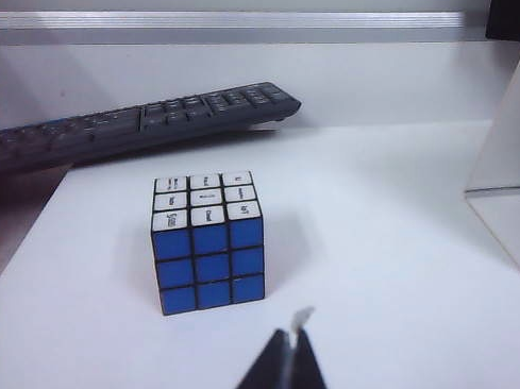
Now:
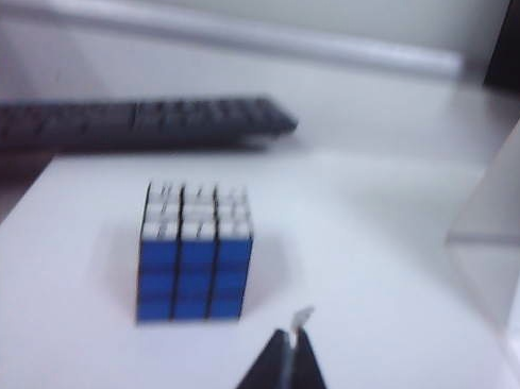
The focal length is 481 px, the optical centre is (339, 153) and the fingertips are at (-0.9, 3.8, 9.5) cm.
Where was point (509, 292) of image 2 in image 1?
out of view
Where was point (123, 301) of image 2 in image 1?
[149, 294]
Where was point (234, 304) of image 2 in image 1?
[257, 285]
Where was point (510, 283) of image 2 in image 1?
out of view
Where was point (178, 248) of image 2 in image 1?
[189, 238]
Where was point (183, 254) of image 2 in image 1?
[196, 244]
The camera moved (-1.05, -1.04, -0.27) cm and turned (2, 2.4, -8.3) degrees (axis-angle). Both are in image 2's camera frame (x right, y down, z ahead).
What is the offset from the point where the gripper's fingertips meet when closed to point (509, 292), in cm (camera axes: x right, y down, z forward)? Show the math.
In image 1: out of view, so can't triangulate
Depth by eye ≈ 32.2 cm
Right of the camera = (x - centre x) · depth / focal length = (509 - 339) · 32.2 / 481 = 11.4 cm
Down from the camera = (y - centre y) · depth / focal length = (292 - 153) · 32.2 / 481 = 9.3 cm
From the fingertips = (right, down, depth) - fingertips = (11.4, 9.3, 32.2) - (-0.9, 3.8, 9.5) = (12.3, 5.5, 22.7) cm
Would closing now pinch that exact spot? no
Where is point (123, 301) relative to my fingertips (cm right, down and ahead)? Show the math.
In image 1: (149, 294)
Lens distortion: small
Corrected for the turn = (149, 294) rotated by (-2, -2.4, 8.3) degrees = (103, 284)
Shift in x = 103 - 123 = -20 px
Pixels from centre = 103 - 339 = -236 px
Depth = (focal length · move right - pixels from centre · move ahead) / shift = (481 · (-1.05) - (-236) · (-0.27)) / (-20) = (-505.05 - 63.72) / (-20) = -568.77 / (-20) = 28.4 cm
Right of the camera ≈ -12.6 cm
Down from the camera ≈ 8.7 cm
From the fingertips = (right, down, depth) - fingertips = (-12.6, 8.7, 28.4) - (-0.9, 3.8, 9.5) = (-11.7, 4.9, 18.9) cm
Would closing now pinch that exact spot? no
